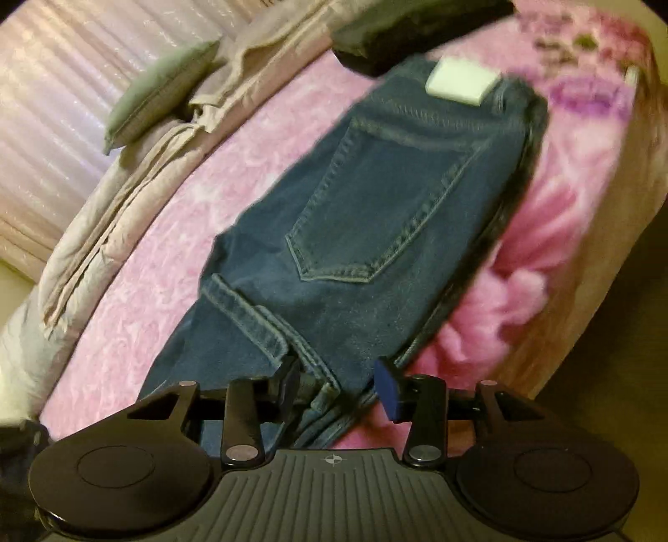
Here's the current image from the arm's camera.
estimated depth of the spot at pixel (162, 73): 51.7 cm
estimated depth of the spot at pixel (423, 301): 16.2 cm
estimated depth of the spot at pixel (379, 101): 23.5 cm
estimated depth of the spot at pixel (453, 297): 16.2 cm
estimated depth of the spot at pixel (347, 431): 17.3 cm
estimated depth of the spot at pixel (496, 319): 15.0 cm
